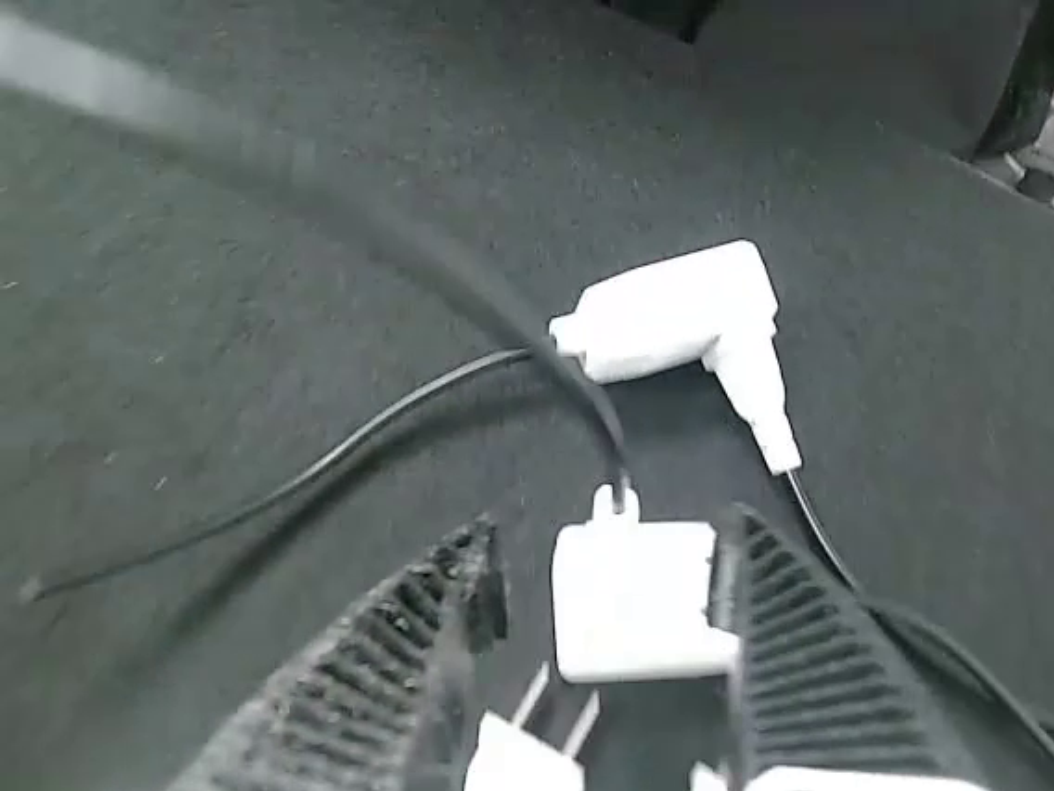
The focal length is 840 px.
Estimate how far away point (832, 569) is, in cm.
21.4
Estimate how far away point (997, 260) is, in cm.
27.1
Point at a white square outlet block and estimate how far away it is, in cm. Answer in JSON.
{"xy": [635, 602], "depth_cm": 18.5}
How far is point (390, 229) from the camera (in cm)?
24.5
